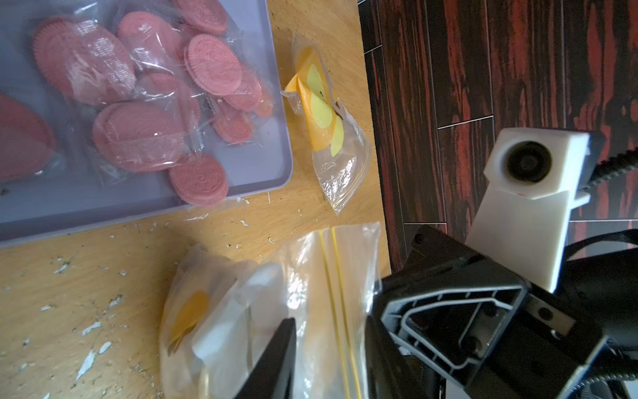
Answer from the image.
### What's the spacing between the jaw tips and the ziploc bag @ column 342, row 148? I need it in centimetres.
around 25.5 cm

